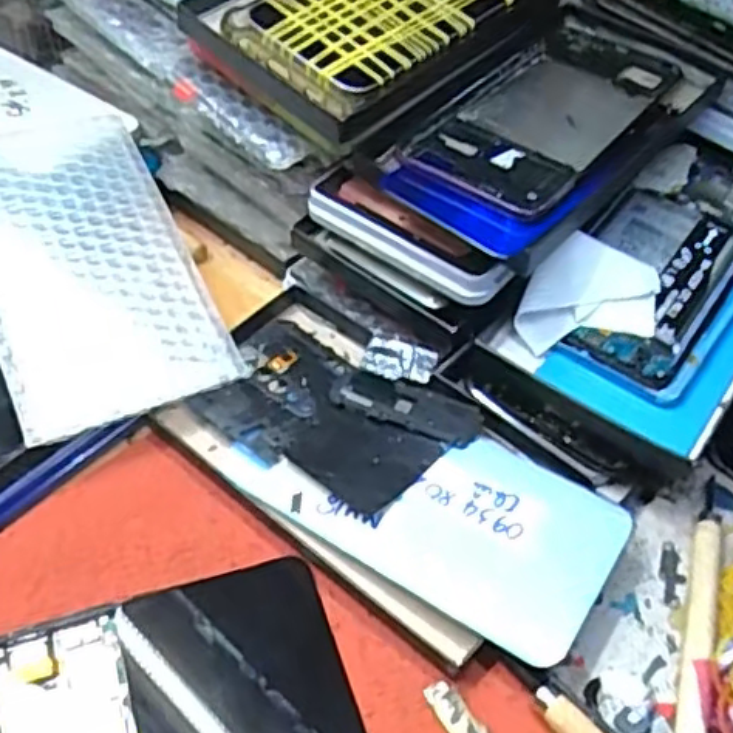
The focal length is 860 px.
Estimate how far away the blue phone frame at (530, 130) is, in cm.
40.5
